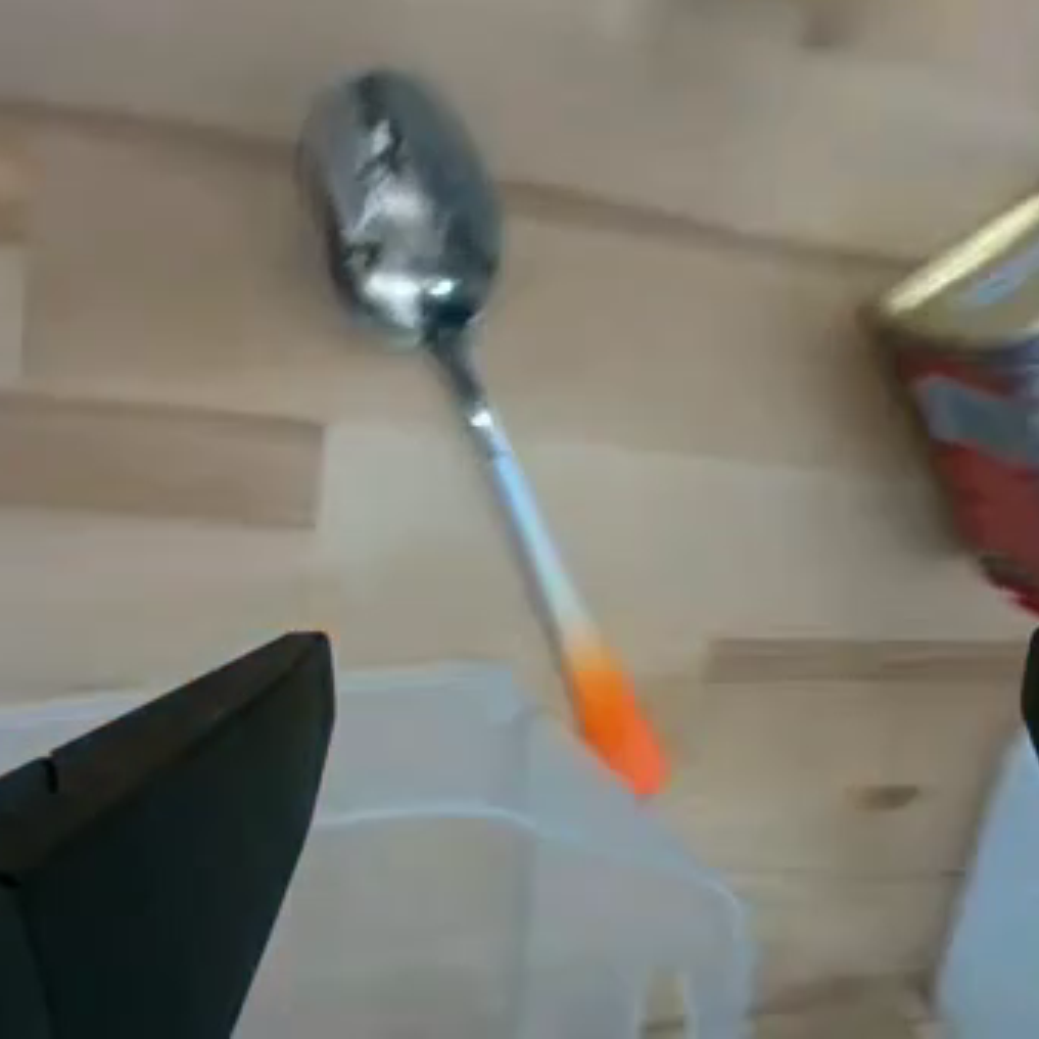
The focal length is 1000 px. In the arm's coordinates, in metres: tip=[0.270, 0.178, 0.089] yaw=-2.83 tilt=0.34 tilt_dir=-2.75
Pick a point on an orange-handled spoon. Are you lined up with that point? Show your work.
Orange-handled spoon: at (531, 534)
Where the gripper would land: (472, 437)
Offset right in the image ≈ 0.012 m
Offset up in the image ≈ -0.023 m
Image right, in the arm's axes = (cos(yaw), sin(yaw)) = (cos(-2.83), sin(-2.83)) = (-0.952, -0.307)
Image up, in the arm's axes = (-sin(yaw), cos(yaw)) = (0.307, -0.952)
Move = offset right × image right + offset up × image up = 0.012 × (-0.952, -0.307) + (-0.023) × (0.307, -0.952) = (-0.018, 0.018) m
Target = tip + move = (0.270, 0.178) + (-0.018, 0.018) = (0.252, 0.196) m
Length of the move = √((-0.018)² + 0.018²) = 0.025 m
Lined up (within 0.02 m)? 0.025 ≥ 0.02, so no
